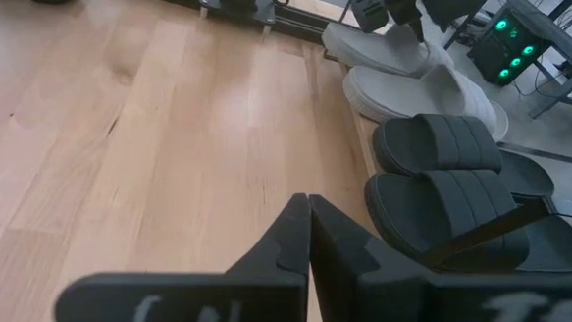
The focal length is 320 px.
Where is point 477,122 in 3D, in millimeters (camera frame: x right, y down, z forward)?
(221, -45, 376)

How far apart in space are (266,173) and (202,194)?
7.7cm

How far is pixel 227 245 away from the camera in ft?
0.947

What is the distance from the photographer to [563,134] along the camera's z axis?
9.239ft

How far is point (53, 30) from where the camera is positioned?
37.5cm

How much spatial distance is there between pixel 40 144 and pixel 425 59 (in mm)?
488

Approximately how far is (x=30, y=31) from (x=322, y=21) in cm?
44.5

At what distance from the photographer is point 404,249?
0.275 meters

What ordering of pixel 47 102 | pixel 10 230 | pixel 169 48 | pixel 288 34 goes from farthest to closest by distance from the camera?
pixel 288 34 → pixel 169 48 → pixel 47 102 → pixel 10 230

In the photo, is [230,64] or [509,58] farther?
[509,58]

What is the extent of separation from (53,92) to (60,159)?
8.8cm

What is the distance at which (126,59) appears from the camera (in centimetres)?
38.7

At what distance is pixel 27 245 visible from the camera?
23.2 centimetres

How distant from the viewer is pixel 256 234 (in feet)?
1.004

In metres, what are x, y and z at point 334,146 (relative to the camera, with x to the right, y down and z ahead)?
(0.062, -0.019, 0.421)

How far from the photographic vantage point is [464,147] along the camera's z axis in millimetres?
340

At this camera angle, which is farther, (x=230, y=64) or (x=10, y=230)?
(x=230, y=64)

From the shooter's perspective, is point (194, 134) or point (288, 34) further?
point (288, 34)

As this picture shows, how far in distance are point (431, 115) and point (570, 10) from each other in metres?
4.217

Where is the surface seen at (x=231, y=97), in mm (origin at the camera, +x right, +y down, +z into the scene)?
(-71, -82, 411)

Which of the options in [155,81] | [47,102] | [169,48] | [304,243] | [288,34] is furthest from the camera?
[288,34]

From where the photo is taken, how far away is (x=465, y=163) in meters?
0.331

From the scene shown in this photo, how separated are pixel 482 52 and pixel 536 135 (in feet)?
3.192
